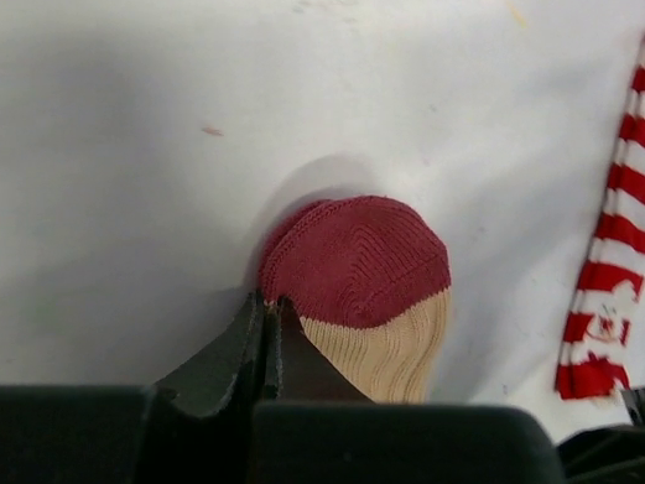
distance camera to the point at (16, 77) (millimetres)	100
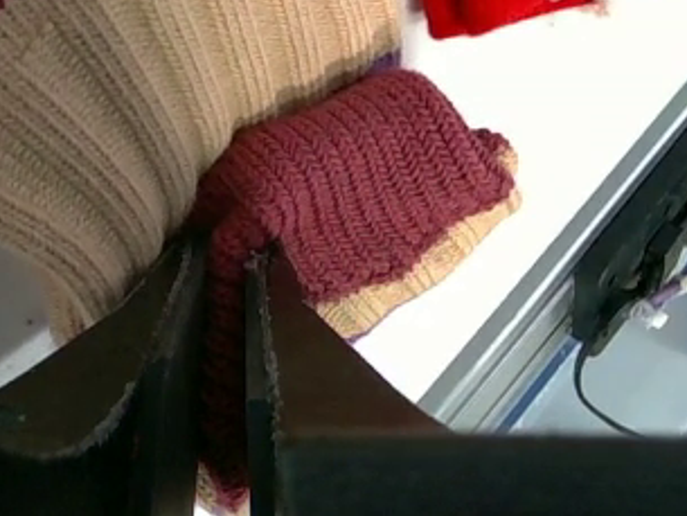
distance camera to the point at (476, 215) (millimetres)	154
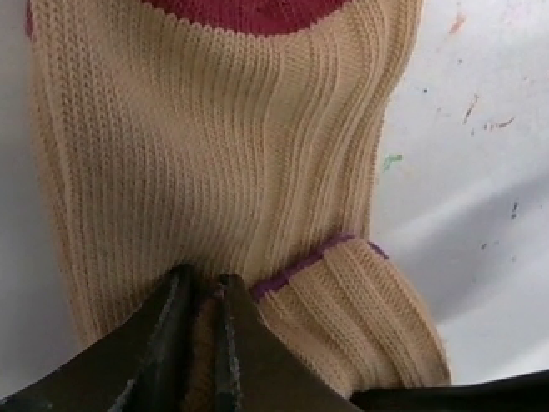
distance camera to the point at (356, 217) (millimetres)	158
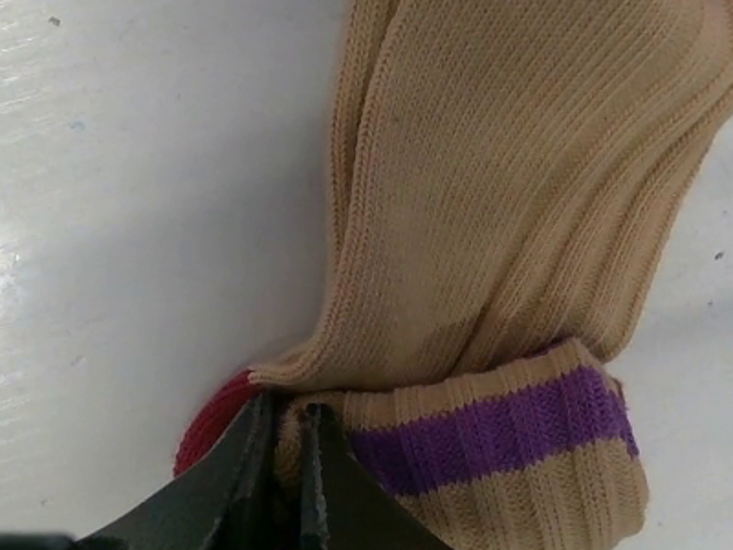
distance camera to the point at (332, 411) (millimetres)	144
